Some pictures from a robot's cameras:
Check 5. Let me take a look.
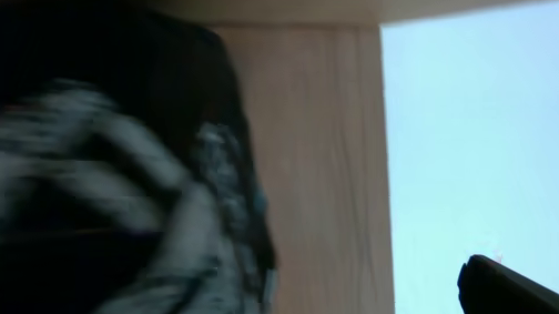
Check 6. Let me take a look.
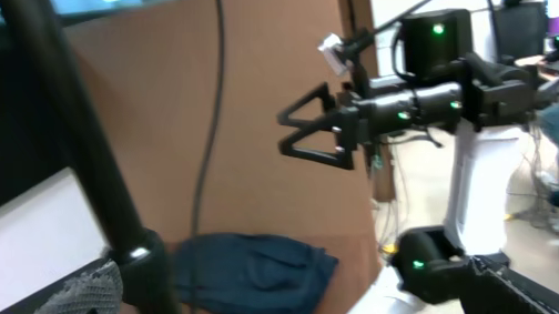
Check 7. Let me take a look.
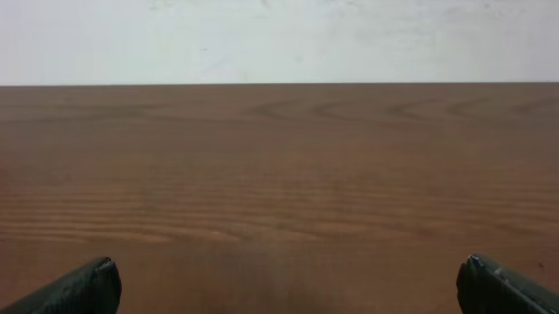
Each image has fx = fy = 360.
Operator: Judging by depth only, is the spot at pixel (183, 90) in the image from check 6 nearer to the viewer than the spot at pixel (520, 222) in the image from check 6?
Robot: yep
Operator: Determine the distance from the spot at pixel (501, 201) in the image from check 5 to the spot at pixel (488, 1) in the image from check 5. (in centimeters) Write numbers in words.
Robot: twenty-seven centimetres
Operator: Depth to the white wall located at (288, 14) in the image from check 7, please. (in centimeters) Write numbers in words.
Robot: fifty-six centimetres
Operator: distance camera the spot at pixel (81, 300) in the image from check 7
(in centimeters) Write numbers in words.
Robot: eight centimetres
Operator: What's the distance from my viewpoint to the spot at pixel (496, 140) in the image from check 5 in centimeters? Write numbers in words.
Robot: forty-eight centimetres
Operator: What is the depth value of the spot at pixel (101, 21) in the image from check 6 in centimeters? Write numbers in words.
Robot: one hundred one centimetres
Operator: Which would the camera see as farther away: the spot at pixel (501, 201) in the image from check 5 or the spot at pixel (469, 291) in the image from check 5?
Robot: the spot at pixel (501, 201) in the image from check 5
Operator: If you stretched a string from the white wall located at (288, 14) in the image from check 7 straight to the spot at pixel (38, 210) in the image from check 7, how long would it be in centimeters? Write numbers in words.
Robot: forty-two centimetres
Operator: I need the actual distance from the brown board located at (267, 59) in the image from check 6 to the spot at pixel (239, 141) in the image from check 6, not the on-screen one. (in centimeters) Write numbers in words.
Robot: twenty-six centimetres
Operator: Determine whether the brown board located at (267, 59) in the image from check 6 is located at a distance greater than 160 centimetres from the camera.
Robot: nope
